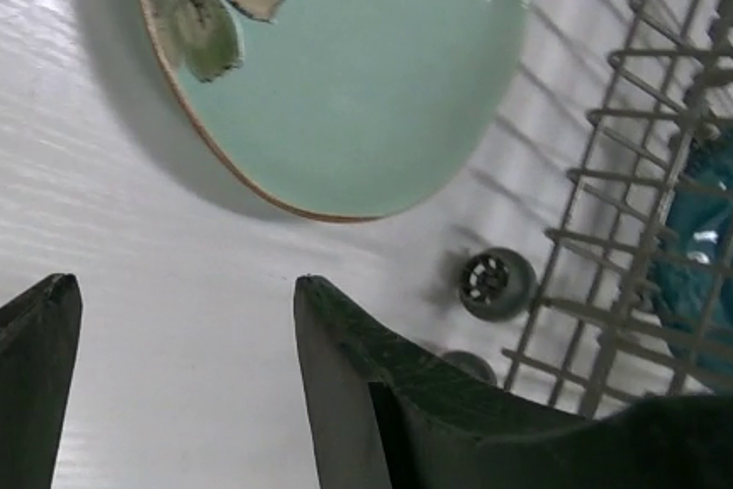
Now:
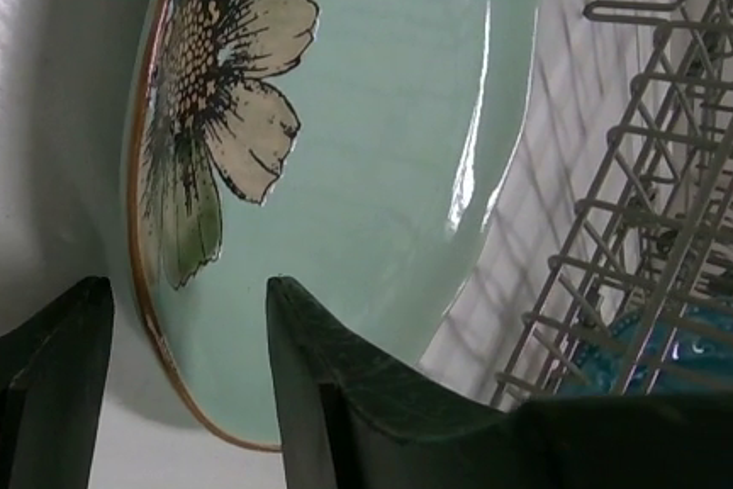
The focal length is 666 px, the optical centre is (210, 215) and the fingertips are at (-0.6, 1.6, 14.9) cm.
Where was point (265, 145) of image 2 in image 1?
out of view
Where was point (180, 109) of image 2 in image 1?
out of view
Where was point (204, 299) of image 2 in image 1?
[234, 98]
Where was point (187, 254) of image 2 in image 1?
[208, 58]
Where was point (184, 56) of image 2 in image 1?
out of view
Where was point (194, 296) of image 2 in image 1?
[222, 93]
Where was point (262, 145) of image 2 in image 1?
out of view
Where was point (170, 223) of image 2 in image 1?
[186, 32]
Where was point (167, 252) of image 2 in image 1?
[186, 51]
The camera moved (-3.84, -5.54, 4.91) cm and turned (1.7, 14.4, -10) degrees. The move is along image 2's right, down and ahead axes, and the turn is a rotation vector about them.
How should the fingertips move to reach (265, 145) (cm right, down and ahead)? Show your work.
In image 1: out of view, so can't triangulate
Depth ≈ 17.1 cm
Right of the camera = (x − centre x) × depth / focal length = (265 − 210) × 17.1 / 666 = 1.4 cm
Down from the camera = (y − centre y) × depth / focal length = (145 − 215) × 17.1 / 666 = -1.8 cm
From the fingertips = (right, down, depth) − fingertips = (1.4, -1.8, 17.1) − (-0.6, 1.6, 14.9) = (2.0, -3.4, 2.2) cm
Between the fingers? no
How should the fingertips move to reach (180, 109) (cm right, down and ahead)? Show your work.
In image 1: out of view, so can't triangulate
Depth ≈ 14.2 cm
Right of the camera = (x − centre x) × depth / focal length = (180 − 210) × 14.2 / 666 = -0.6 cm
Down from the camera = (y − centre y) × depth / focal length = (109 − 215) × 14.2 / 666 = -2.3 cm
From the fingertips = (right, down, depth) − fingertips = (-0.6, -2.3, 14.2) − (-0.6, 1.6, 14.9) = (0.0, -3.9, -0.7) cm
Between the fingers? no
